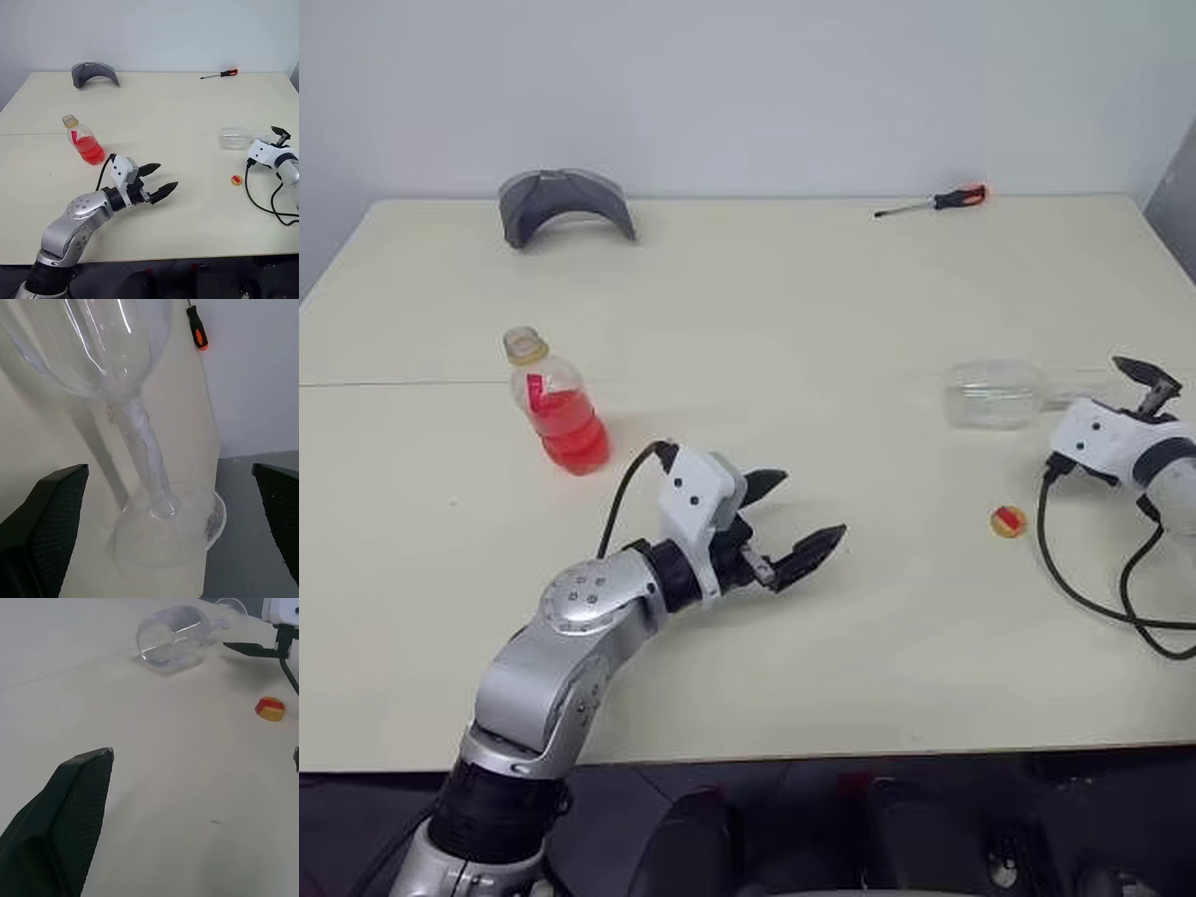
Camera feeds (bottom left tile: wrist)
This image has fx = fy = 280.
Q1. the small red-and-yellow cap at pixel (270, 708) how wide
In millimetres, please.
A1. Maybe 29 millimetres.

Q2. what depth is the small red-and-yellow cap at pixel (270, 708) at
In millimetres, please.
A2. Close to 287 millimetres.

